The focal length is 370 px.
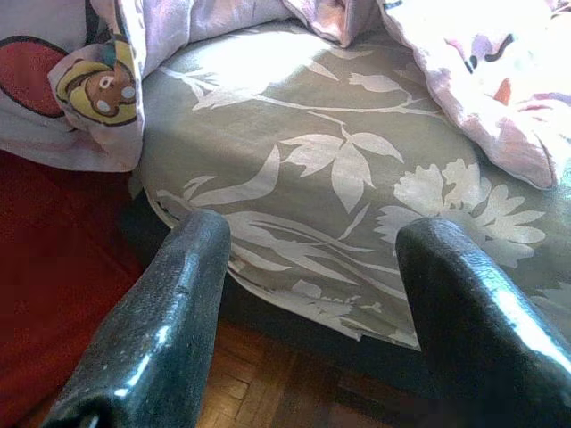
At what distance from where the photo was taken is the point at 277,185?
0.289 meters

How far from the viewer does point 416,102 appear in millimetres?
268

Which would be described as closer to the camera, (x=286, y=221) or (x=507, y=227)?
(x=507, y=227)

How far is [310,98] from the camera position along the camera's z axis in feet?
0.934

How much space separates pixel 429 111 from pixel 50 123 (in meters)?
0.318

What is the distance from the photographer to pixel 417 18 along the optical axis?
0.863ft

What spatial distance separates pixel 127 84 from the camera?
0.826ft

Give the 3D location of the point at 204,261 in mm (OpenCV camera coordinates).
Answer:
(-17, 10, 76)

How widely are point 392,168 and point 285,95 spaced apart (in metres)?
0.102

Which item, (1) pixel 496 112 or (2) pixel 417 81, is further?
(2) pixel 417 81

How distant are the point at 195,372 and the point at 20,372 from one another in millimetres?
516

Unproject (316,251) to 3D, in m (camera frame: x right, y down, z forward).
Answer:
(0.026, 0.034, 0.326)

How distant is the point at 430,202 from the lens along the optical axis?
0.252m

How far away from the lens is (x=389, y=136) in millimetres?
264

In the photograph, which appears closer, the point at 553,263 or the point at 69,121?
the point at 553,263

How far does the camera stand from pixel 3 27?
0.267 meters

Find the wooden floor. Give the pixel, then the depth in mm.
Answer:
(268,393), 562 mm

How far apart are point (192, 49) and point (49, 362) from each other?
437 mm
